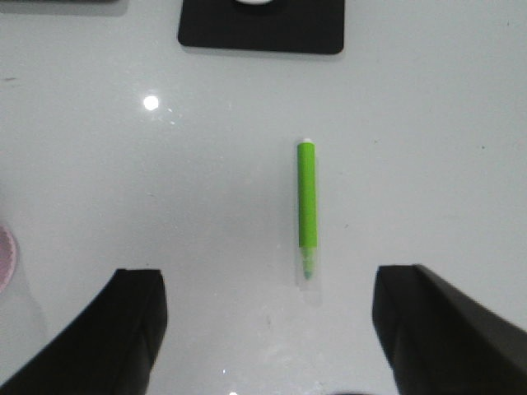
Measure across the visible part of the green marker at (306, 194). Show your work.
Physical size ≈ 12.0 cm
Edges: (305, 139), (309, 278)
Apparent size = √((309 − 305)² + (278 − 139)²) = 139 px
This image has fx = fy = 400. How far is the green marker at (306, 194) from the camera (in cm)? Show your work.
Depth = focal length × physical size / apparent size = 400 × 12.0 / 139 = 34.5 cm
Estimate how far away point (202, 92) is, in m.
0.386
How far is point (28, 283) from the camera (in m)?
0.338
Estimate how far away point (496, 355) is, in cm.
7.2
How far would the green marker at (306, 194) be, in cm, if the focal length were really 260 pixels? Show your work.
Depth = focal length × physical size / apparent size = 260 × 12.0 / 139 = 22.4 cm
